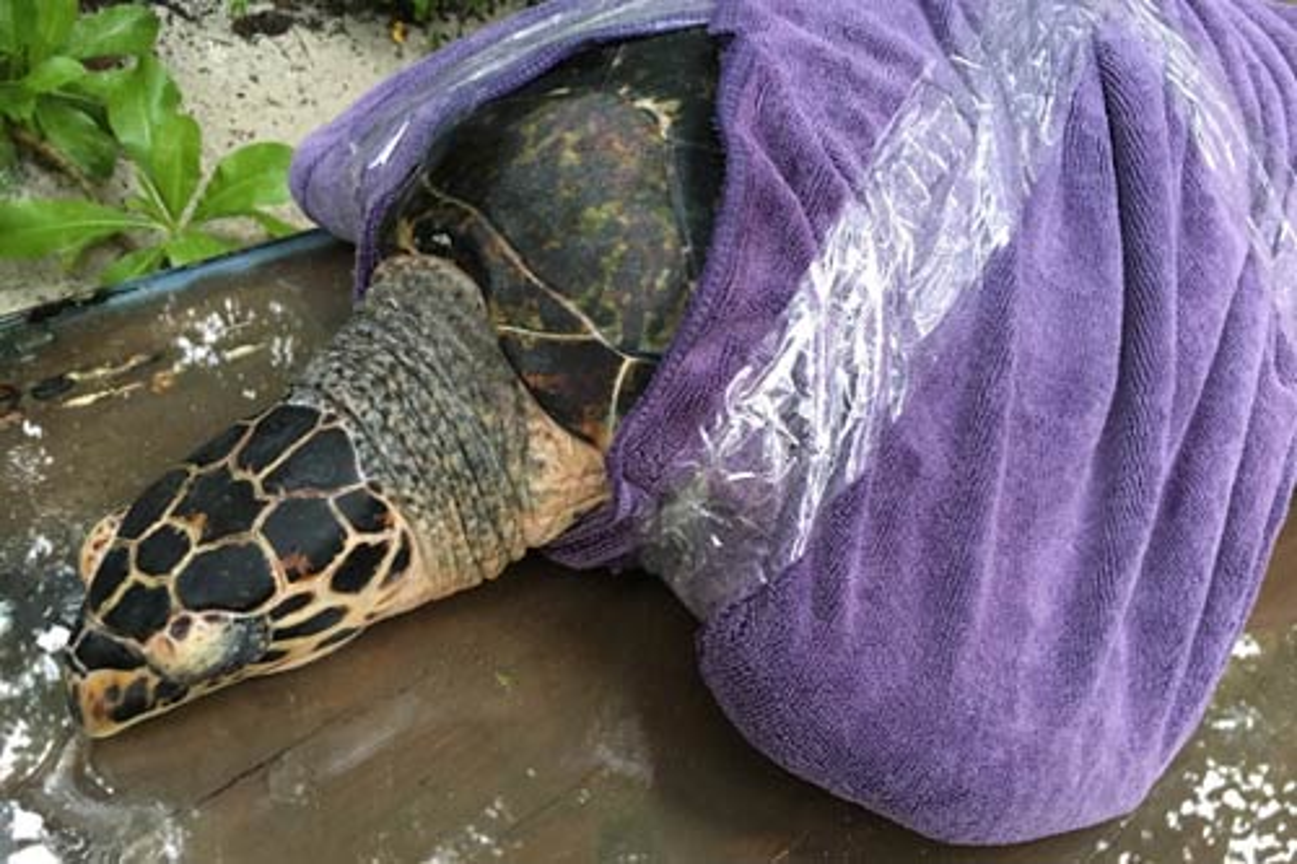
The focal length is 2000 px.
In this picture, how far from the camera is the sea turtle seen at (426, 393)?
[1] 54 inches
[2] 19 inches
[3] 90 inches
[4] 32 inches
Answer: 4
